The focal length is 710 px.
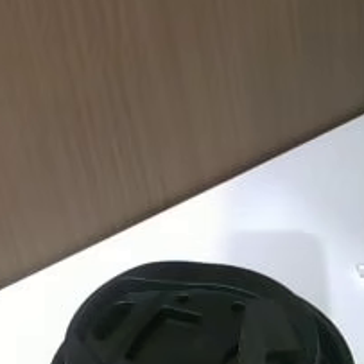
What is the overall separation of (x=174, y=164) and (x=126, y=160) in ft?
0.123

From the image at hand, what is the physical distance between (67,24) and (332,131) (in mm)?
224

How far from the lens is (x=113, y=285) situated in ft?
0.730

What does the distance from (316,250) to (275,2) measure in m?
0.163

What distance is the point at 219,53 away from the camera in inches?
17.85

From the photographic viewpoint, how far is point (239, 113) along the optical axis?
0.480m

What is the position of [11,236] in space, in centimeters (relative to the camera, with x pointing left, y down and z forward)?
(10.2, 3.2, 41.4)

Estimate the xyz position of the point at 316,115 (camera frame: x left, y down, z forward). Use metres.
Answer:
(-0.094, -0.047, 0.522)

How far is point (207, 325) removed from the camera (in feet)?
0.697

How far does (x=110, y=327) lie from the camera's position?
211mm

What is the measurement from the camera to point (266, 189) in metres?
0.471

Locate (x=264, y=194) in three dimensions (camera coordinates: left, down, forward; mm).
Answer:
(-51, 8, 465)

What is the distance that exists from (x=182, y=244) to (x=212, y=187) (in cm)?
7.1

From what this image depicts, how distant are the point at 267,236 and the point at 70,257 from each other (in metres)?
0.121

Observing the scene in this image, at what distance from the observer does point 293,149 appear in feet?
1.673

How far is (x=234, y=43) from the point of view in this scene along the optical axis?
1.499 feet

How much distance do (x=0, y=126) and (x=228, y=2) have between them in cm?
16.2

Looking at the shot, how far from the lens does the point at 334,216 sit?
43.5 centimetres
